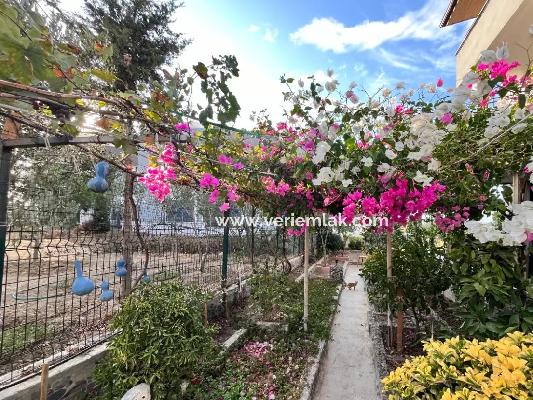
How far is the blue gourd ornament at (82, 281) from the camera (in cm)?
183.2
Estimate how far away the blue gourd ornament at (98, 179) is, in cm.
178.6
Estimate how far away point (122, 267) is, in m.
2.363
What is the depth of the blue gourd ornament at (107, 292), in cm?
215.4
